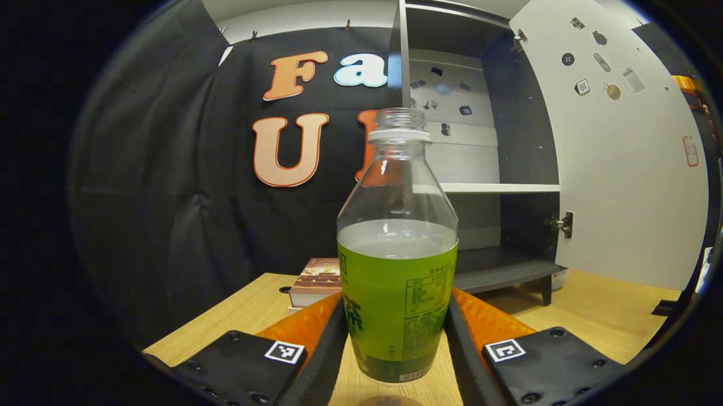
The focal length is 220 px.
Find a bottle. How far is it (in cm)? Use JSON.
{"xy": [396, 286], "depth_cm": 8.9}
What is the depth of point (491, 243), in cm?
64.5
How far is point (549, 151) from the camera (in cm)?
43.6
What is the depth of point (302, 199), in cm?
76.0
